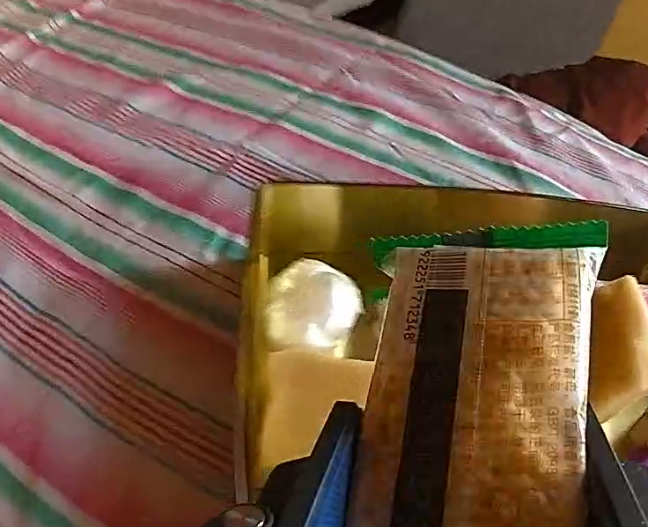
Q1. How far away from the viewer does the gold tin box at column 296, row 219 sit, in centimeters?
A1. Approximately 29 cm.

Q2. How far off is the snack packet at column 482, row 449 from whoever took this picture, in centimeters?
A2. Approximately 9 cm.

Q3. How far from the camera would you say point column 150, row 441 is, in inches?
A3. Approximately 9 in.

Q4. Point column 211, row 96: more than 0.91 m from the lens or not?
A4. No.

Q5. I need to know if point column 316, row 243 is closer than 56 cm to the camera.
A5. Yes.

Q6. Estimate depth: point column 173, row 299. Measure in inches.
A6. Approximately 11 in.

